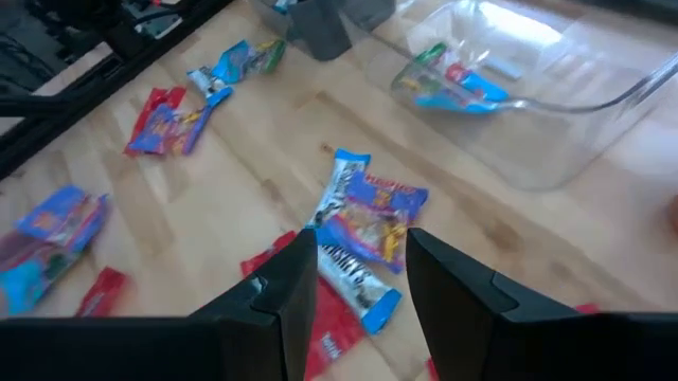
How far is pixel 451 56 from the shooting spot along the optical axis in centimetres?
33.5

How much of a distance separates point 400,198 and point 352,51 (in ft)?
0.696

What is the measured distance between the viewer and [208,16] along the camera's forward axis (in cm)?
54.7

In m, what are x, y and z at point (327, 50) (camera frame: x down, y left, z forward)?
(-0.157, 0.011, 0.396)

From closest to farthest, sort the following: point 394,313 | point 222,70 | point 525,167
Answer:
point 394,313, point 525,167, point 222,70

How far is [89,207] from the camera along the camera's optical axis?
399 mm

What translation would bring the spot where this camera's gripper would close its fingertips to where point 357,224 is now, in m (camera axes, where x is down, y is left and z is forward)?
(0.012, -0.005, 0.166)

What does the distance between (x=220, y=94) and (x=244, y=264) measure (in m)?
0.227

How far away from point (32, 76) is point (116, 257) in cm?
125.8

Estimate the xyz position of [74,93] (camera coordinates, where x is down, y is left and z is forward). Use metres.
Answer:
(-0.142, 0.401, 0.520)

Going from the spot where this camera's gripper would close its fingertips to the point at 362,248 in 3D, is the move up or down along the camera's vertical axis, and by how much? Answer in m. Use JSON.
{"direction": "down", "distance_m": 0.028}

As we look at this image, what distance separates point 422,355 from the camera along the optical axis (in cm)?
23.0

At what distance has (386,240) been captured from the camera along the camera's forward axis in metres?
0.265

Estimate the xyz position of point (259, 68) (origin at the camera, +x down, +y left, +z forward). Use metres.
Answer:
(-0.147, 0.097, 0.425)

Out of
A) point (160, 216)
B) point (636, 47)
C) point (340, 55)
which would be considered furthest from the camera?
point (340, 55)

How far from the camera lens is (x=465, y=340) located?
0.228 ft

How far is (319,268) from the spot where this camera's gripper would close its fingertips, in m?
0.169

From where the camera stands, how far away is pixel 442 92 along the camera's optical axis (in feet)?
0.963

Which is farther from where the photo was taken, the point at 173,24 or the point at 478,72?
the point at 173,24

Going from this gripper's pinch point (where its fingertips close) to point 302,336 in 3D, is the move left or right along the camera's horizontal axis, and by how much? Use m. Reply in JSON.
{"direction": "left", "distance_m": 0.018}

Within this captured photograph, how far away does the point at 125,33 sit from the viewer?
0.503m

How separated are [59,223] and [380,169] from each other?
1.210 ft

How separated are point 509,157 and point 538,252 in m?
0.081

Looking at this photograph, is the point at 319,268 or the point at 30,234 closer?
the point at 319,268

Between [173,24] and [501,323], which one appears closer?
[501,323]

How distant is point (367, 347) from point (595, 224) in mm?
180

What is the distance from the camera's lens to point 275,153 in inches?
14.18
